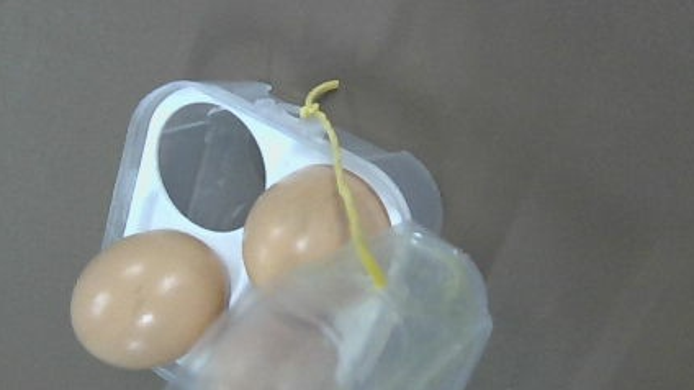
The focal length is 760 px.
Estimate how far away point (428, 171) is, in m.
0.24
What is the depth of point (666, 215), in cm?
21.7
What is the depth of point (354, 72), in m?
0.25
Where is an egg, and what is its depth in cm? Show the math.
Position in the image: (153, 292)
Opposite edges: (95, 356), (197, 239)
Span in the image = √((197 − 95)² + (356 − 239)²) = 155 px
Real span ≈ 4.9 cm
Depth = focal length × real span / span in the image = 760 × 4.9 / 155 = 24.0 cm
